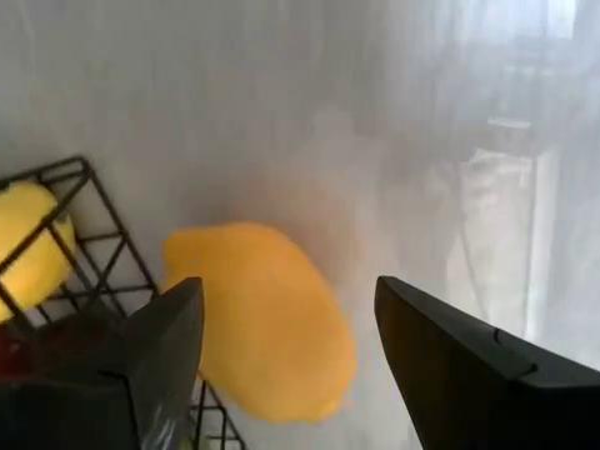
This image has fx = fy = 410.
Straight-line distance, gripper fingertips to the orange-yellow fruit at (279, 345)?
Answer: 0.019 m.
